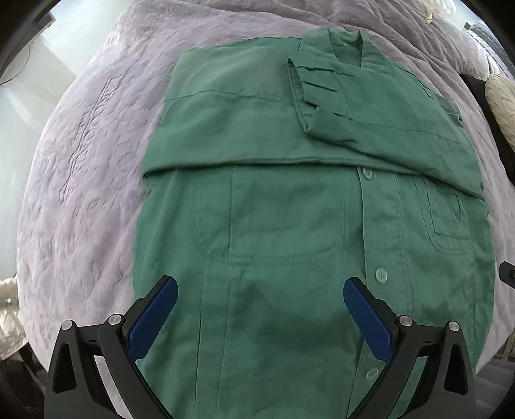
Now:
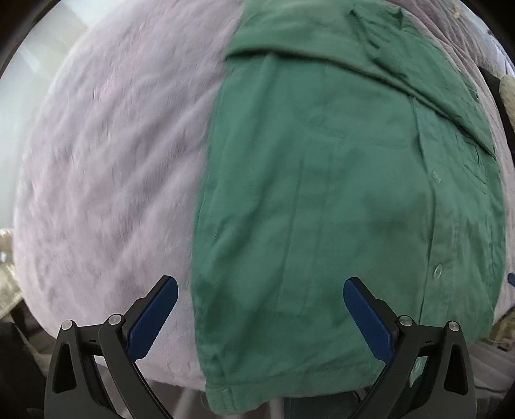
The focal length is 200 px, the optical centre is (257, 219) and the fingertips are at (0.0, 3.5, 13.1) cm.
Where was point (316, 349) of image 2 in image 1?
out of view
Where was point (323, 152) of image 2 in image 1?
[224, 288]
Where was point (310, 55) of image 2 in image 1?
[215, 164]
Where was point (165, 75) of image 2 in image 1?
[105, 188]
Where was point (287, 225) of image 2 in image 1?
[196, 348]
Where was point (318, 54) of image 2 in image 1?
[223, 161]
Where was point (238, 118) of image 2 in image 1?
[146, 260]
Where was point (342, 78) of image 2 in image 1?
[253, 182]
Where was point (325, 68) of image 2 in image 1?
[233, 176]
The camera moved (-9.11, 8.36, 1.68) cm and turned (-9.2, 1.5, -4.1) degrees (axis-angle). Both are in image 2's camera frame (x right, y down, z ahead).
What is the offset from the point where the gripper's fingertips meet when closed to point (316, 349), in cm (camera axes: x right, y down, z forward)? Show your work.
In image 1: out of view, so can't triangulate
Estimated depth ≈ 13.6 cm
Right of the camera ≈ 4.9 cm
Down from the camera ≈ 10.9 cm
From the fingertips = (right, down, depth) − fingertips = (4.9, 10.9, 13.6) − (0.0, 3.5, 13.1) = (4.9, 7.4, 0.5) cm
If I closed now, would that point be between the fingertips? no
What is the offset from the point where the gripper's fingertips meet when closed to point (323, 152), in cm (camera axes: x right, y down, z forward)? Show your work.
In image 1: (224, 288)
Lens distortion: too large to triangulate
Estimated depth ≈ 15.5 cm
Right of the camera ≈ 5.6 cm
Down from the camera ≈ -5.6 cm
From the fingertips = (right, down, depth) − fingertips = (5.6, -5.6, 15.5) − (0.0, 3.5, 13.1) = (5.6, -9.1, 2.4) cm
If I closed now, would that point be between the fingertips? no
